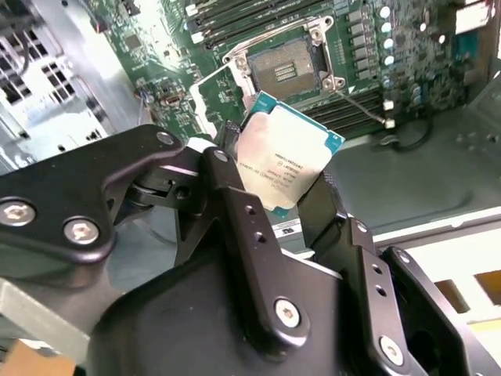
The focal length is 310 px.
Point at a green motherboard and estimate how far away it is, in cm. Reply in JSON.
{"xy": [197, 59], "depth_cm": 28.7}
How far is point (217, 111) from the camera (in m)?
0.317
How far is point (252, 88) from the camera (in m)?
0.295
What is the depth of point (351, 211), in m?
0.254
